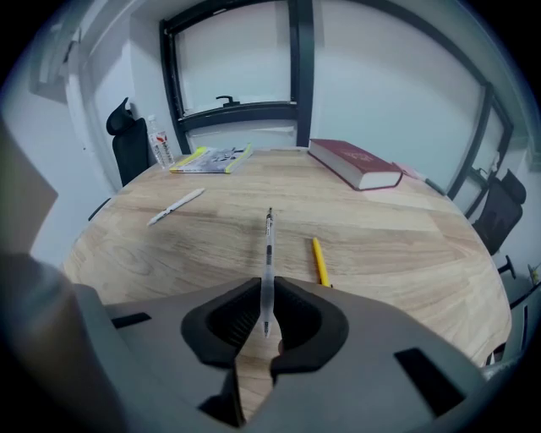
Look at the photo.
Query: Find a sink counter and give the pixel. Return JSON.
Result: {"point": null}
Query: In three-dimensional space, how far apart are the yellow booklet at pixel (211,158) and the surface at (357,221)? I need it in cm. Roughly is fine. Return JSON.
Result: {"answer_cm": 47}
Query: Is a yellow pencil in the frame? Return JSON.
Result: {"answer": true}
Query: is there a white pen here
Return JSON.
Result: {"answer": true}
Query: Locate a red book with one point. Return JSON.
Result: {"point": [354, 163]}
